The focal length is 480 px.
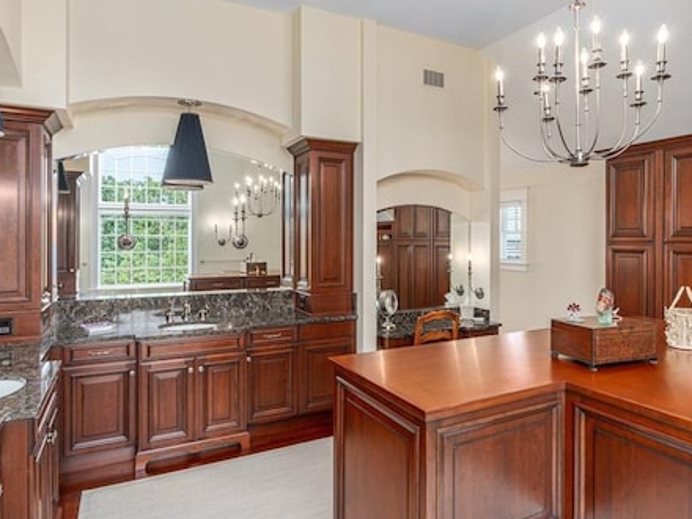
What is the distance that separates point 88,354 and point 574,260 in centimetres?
510

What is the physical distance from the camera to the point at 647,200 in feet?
14.0

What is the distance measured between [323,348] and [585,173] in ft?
12.2

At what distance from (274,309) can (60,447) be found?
192cm

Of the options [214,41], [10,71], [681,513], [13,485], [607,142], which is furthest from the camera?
[607,142]

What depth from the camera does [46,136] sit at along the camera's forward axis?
335 centimetres

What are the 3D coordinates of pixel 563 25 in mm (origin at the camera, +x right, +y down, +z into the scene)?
(1871, -2007, 4032)

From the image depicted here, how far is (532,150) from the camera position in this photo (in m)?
5.52

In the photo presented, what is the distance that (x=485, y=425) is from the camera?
165 cm

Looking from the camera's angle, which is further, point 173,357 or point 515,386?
point 173,357

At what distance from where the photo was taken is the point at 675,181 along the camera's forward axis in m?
4.05

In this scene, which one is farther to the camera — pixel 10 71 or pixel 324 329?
pixel 324 329

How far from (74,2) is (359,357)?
3325 millimetres

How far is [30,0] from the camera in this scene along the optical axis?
3.18m

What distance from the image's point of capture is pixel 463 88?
4.99 meters

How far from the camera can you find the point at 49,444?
95.9 inches

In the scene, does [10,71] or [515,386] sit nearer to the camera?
[515,386]

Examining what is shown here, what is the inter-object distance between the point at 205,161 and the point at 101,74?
99 centimetres

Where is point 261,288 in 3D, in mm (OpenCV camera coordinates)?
(-799, 272, 4640)

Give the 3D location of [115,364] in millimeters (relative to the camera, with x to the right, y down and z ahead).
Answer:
(-1589, 718, 3398)

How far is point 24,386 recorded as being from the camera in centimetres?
233

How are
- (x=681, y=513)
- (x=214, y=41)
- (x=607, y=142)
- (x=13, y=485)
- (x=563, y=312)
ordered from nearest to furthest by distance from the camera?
(x=681, y=513), (x=13, y=485), (x=214, y=41), (x=607, y=142), (x=563, y=312)

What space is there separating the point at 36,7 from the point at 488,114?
4.13 metres
